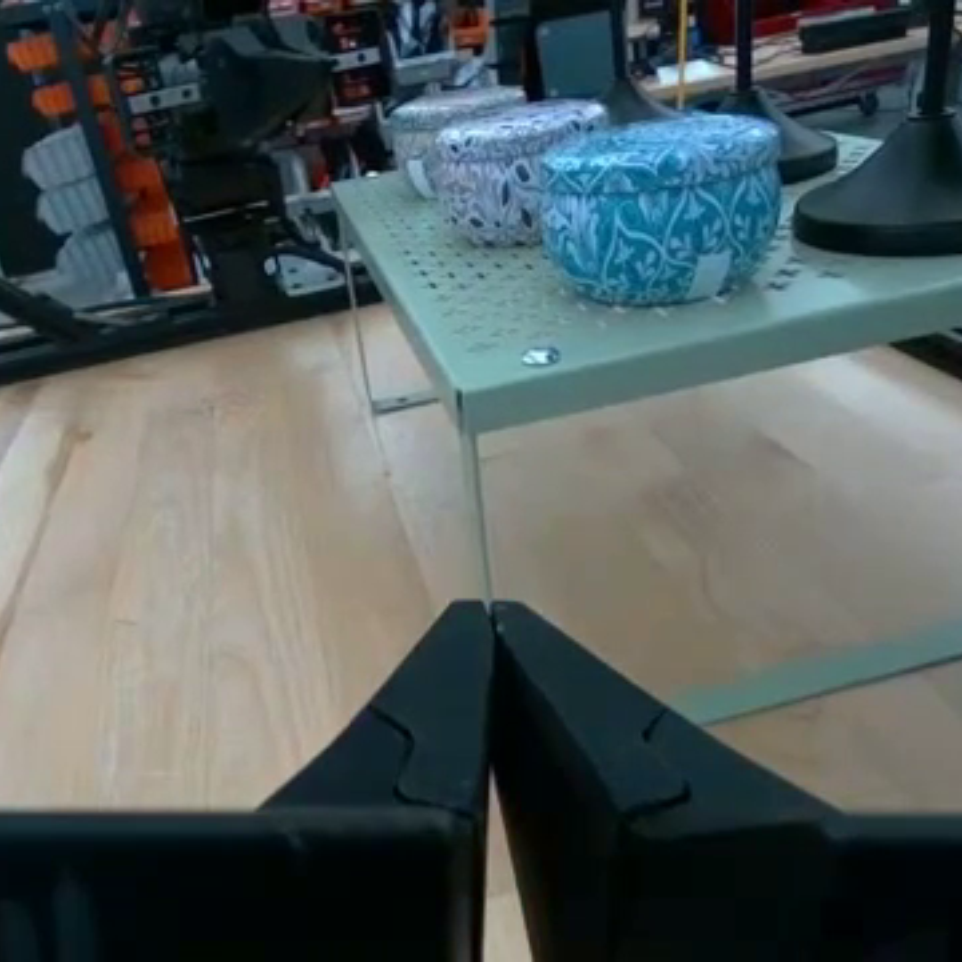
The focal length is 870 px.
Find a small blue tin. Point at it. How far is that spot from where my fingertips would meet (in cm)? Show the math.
Where the fingertips would meet: at (482, 632), depth ≈ 10.9 cm
Small blue tin: at (664, 188), depth ≈ 20.5 cm
Forward = object depth − fingertip depth = 20.5 − 10.9 = 9.6 cm
Right of the fingertips ≈ 5.3 cm
Down from the fingertips ≈ -8.9 cm
Straight-line distance = √(forward² + right² + down²) = √(9.6² + 5.3² + (-8.9)²) = 14.1 cm
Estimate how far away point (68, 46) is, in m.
2.345
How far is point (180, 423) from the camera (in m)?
0.572
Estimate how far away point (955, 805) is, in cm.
23.5
